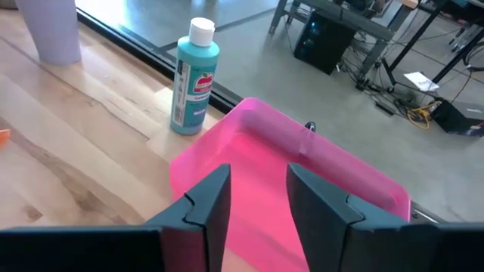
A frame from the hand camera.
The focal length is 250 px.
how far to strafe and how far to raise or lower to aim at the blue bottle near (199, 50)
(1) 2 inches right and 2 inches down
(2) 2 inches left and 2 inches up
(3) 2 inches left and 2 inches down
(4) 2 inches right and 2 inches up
2

